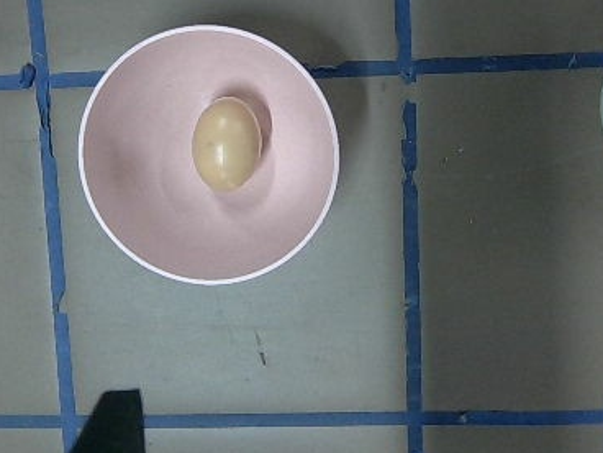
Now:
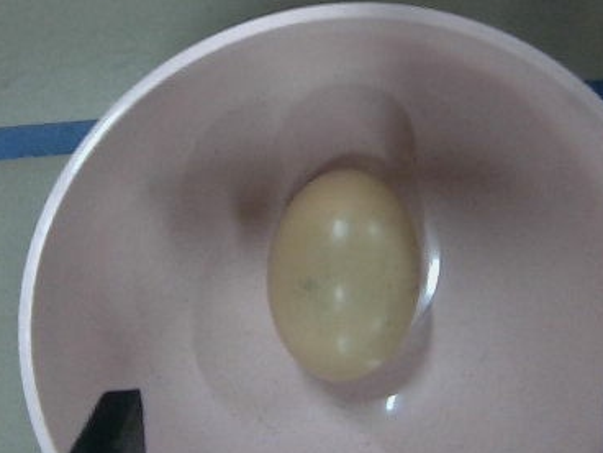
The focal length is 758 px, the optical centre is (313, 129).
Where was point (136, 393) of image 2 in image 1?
on the gripper
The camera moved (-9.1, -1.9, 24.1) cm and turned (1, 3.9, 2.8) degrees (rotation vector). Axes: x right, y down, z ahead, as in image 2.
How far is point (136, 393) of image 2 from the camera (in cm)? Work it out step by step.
Same point in image 1: it moves with the camera, so can't triangulate
Estimated depth ≈ 14.3 cm
